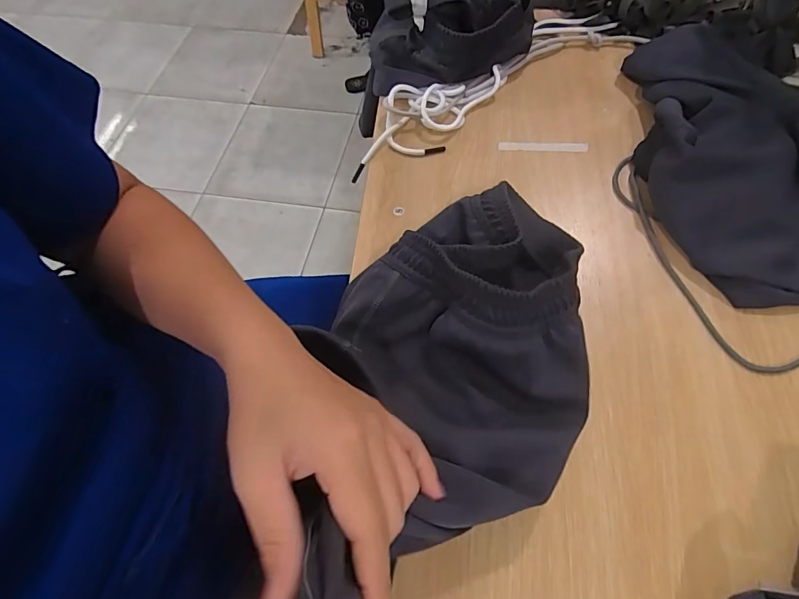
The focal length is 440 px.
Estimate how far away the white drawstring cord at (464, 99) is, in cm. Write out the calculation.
Opposite edges: (355, 171), (642, 40)
Actual span: about 37.6 cm
Span in the image = sqrt((642 - 355)^2 + (171 - 40)^2) = 315 px
Depth = focal length * actual span / span in the image = 440 * 37.6 / 315 = 52.5 cm
